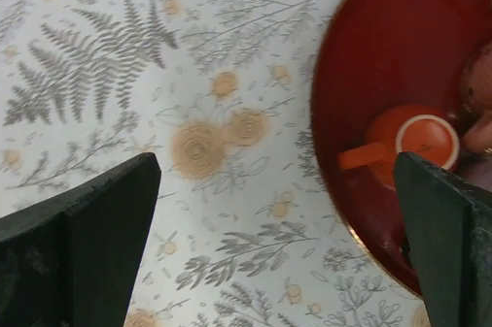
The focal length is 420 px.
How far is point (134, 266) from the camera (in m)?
0.126
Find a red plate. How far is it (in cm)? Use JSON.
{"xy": [348, 48], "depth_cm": 32.9}
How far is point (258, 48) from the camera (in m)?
0.339
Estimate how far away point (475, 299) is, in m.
0.089
